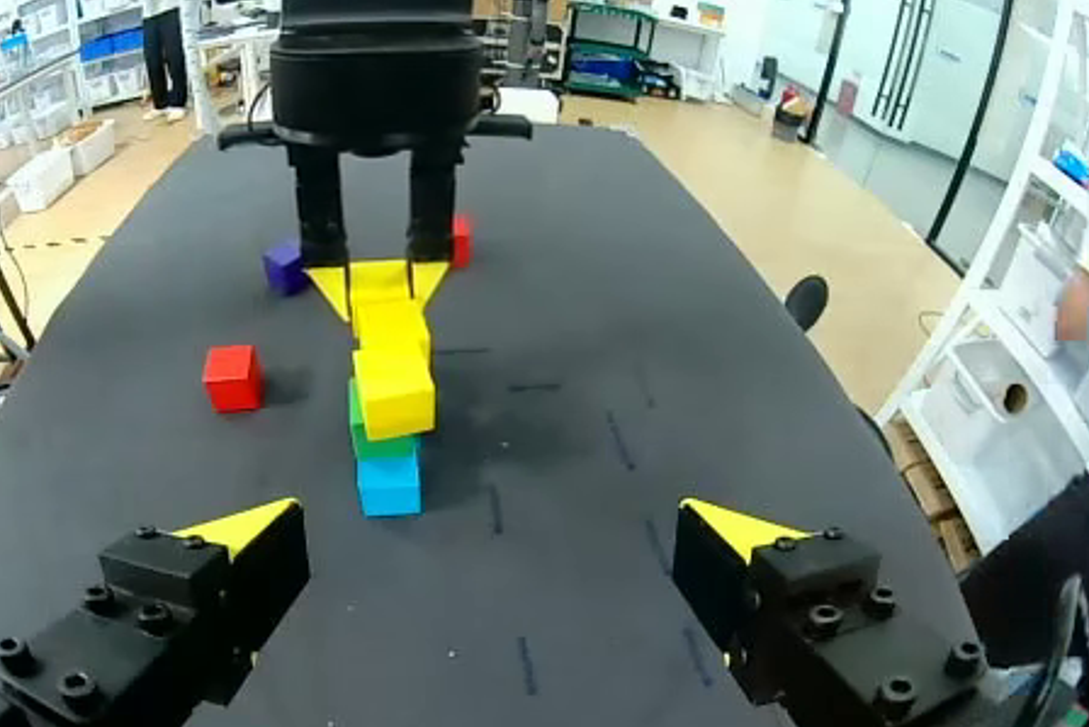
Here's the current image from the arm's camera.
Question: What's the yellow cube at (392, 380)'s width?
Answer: 1.2 inches

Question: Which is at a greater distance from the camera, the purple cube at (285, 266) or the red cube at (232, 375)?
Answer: the purple cube

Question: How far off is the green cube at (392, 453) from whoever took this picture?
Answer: 9.6 inches

